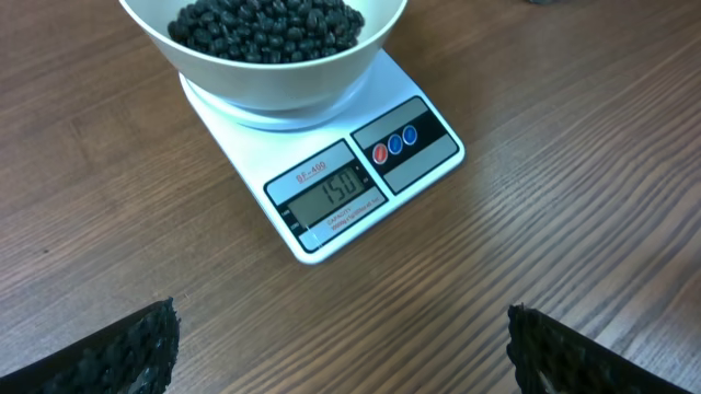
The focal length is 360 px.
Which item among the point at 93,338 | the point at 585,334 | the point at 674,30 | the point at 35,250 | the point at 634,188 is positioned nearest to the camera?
the point at 93,338

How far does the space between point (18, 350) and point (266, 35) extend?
0.240 m

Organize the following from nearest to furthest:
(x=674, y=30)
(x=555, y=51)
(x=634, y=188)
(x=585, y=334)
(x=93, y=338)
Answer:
(x=93, y=338) → (x=585, y=334) → (x=634, y=188) → (x=555, y=51) → (x=674, y=30)

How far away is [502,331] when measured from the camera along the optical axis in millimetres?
243

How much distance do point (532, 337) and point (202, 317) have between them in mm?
197

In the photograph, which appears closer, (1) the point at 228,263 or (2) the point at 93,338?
(2) the point at 93,338

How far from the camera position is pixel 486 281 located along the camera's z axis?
254 millimetres

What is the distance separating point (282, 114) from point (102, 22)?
199mm

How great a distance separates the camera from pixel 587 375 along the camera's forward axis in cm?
6.8

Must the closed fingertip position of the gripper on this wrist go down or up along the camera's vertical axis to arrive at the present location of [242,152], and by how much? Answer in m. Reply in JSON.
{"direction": "up", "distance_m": 0.064}

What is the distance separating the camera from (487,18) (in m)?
0.352

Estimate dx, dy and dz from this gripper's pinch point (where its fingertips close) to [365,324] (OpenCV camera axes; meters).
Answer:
(0.010, 0.049, 0.138)

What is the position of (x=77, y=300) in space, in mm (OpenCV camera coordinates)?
(-169, 63, 217)

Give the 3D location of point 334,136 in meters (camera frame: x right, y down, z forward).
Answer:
(-0.012, -0.044, 0.253)

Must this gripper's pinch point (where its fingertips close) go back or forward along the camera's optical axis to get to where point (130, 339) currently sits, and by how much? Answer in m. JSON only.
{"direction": "back", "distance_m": 0.019}

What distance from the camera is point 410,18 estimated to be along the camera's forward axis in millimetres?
338

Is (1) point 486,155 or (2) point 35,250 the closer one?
(2) point 35,250

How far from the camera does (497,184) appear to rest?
28.4 centimetres

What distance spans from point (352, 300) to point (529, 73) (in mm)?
266

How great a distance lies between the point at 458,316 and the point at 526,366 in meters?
0.157

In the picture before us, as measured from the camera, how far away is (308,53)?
23.4 centimetres

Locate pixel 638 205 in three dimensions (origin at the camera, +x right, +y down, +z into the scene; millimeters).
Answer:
(239, 6, 294)

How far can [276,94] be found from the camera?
0.637 feet

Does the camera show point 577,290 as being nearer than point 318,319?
No

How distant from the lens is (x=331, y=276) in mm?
241

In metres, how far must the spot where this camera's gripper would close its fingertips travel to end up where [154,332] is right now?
0.047

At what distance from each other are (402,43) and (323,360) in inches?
10.73
